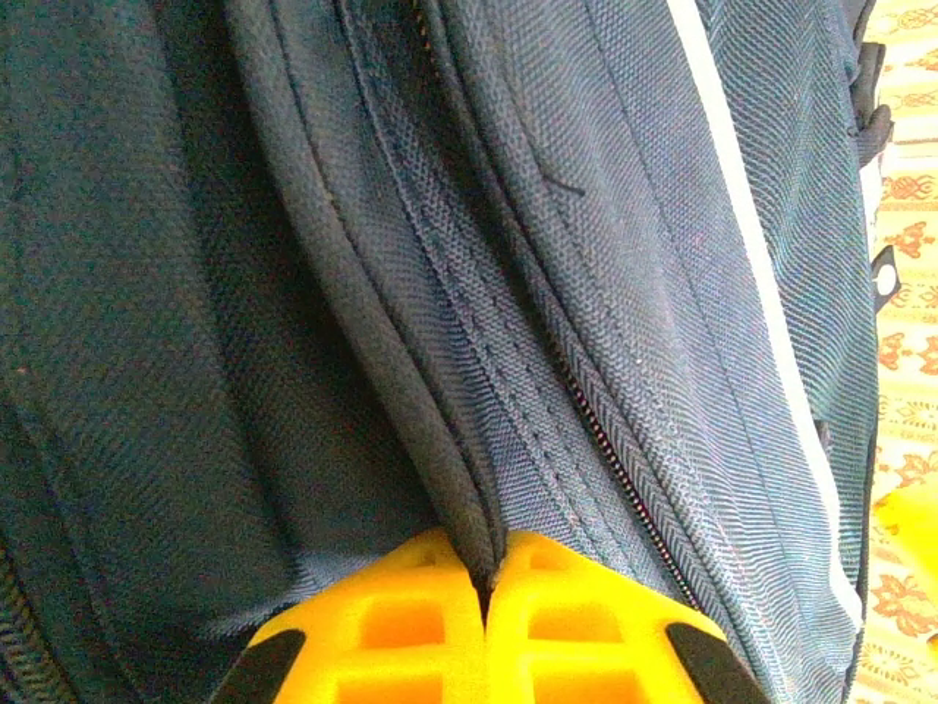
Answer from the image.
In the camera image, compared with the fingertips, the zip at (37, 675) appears lower.
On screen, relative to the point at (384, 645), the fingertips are higher.
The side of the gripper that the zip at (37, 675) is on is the left.
